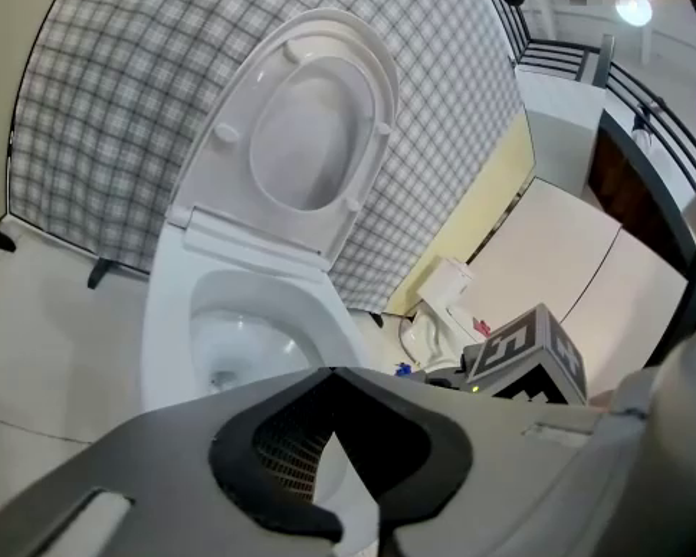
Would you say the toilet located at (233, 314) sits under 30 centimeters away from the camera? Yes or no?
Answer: no
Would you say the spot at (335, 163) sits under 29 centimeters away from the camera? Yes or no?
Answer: no
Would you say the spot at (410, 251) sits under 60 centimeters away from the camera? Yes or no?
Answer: no
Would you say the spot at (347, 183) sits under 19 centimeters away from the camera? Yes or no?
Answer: no
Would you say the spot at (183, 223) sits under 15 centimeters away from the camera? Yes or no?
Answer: no
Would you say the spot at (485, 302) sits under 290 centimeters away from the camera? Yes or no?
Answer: yes
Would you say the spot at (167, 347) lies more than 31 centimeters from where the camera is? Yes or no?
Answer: no
